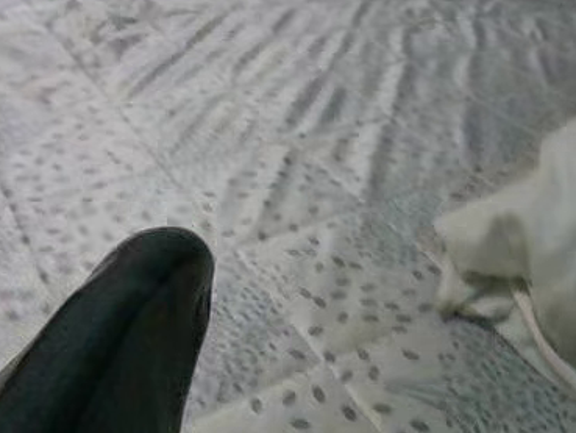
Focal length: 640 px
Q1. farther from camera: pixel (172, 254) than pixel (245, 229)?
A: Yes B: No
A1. B

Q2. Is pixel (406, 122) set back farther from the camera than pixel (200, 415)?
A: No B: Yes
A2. B

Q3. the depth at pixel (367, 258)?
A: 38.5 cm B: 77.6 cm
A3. A

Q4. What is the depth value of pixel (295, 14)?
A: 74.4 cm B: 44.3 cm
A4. A

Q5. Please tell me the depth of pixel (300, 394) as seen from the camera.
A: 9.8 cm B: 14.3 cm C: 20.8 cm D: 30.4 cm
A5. D

